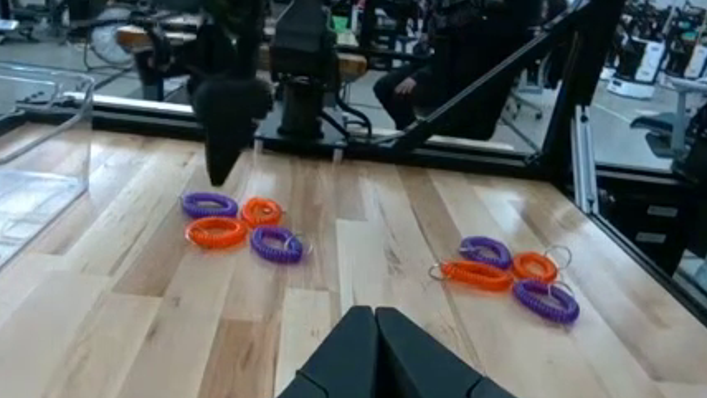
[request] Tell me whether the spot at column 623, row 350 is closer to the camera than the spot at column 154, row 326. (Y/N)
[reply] N.
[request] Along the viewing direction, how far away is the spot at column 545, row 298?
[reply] 45.4 centimeters, roughly.
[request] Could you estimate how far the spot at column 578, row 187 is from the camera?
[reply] Roughly 70.4 centimeters from the viewpoint.
